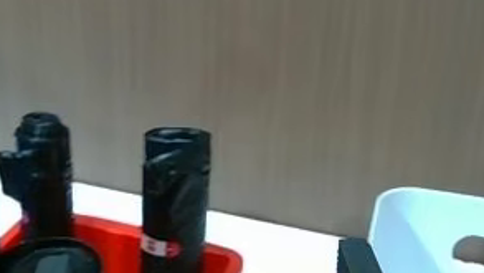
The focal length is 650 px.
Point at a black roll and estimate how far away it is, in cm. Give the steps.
Location: (177, 169)
Edges: (143, 244), (202, 247)
Apparent span = √((202 − 143)² + (247 − 244)²) = 59 px
True span ≈ 4.0 cm
Depth = focal length × true span / apparent span = 650 × 4.0 / 59 = 44.1 cm
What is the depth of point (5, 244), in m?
0.47
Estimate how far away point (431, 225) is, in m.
0.47
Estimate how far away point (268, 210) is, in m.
0.64
